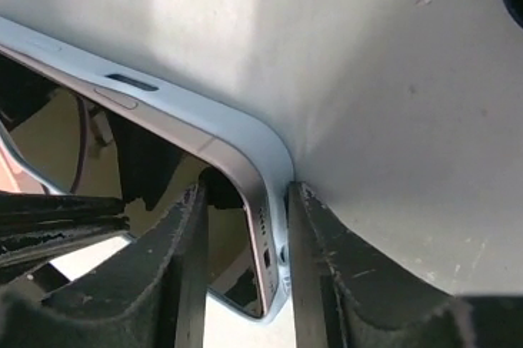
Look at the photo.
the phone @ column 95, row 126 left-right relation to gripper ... left
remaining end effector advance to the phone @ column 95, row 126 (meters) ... 0.033
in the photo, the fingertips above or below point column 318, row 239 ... above
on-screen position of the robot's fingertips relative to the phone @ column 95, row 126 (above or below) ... below
